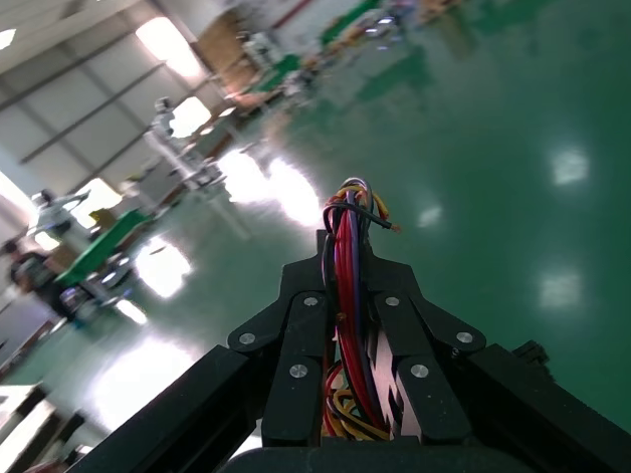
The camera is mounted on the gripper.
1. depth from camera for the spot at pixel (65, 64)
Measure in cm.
540cm
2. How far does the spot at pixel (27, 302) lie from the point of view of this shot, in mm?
4749mm
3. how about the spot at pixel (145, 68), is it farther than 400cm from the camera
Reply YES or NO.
YES
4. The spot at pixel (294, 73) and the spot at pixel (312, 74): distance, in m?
0.26m
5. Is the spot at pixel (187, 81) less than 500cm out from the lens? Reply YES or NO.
NO
